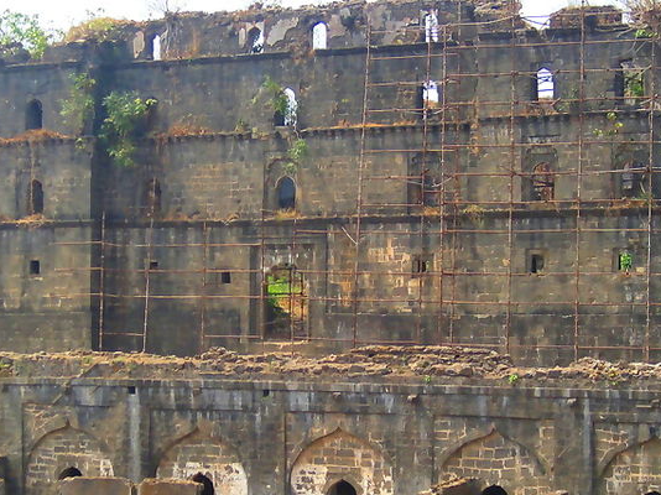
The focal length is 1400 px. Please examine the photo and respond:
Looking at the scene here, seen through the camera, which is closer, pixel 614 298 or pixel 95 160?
pixel 614 298

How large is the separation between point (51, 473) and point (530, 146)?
13433mm

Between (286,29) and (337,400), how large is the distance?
446 inches

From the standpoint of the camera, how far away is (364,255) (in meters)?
34.0

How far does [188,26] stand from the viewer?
36987mm

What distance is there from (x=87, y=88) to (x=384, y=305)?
1003 cm

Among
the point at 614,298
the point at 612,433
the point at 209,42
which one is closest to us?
the point at 612,433

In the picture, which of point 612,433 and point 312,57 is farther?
point 312,57

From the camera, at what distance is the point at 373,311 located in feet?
111

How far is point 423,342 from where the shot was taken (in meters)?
33.0

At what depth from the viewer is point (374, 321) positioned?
33.7 meters

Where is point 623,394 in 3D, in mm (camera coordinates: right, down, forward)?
(5548, 2777, 26267)

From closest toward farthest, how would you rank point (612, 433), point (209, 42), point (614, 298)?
1. point (612, 433)
2. point (614, 298)
3. point (209, 42)

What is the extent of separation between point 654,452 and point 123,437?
1179 centimetres

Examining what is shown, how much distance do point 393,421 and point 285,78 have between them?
1102 centimetres

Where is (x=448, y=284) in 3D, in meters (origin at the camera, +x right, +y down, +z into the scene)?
(2.78, 0.86, 32.83)

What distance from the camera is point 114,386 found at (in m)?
31.2

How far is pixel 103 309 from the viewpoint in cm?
3671

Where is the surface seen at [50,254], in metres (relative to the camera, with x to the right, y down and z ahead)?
(-7.41, 0.18, 37.03)

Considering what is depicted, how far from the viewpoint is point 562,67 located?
107ft

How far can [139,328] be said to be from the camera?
36.7 meters

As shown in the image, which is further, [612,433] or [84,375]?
[84,375]

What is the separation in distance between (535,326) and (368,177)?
18.7 feet
